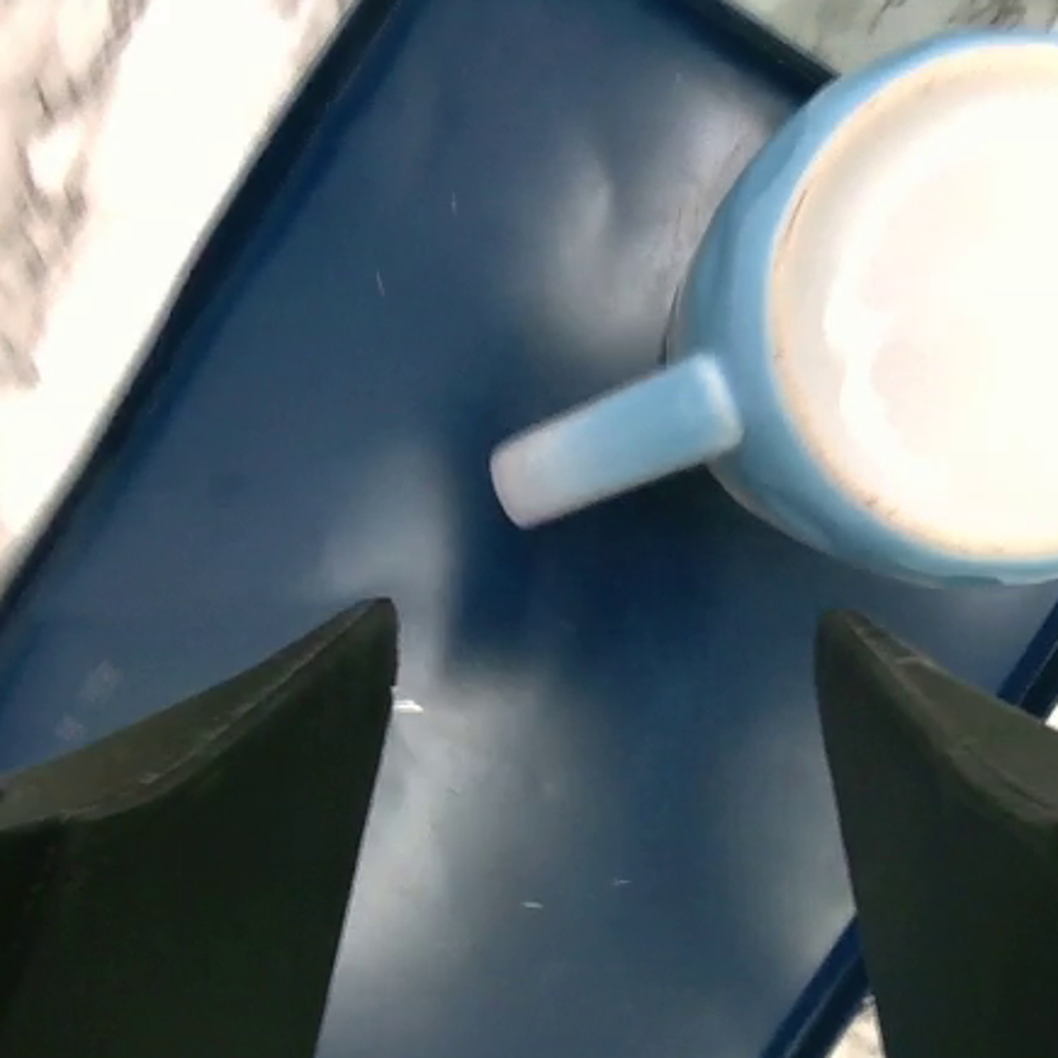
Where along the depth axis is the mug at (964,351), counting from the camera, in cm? Maybe 13.1 cm.
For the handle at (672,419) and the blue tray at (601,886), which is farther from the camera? the blue tray
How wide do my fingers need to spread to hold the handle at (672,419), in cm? Around 1.5 cm, I'd say.
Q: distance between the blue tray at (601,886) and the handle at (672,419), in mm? 135 mm
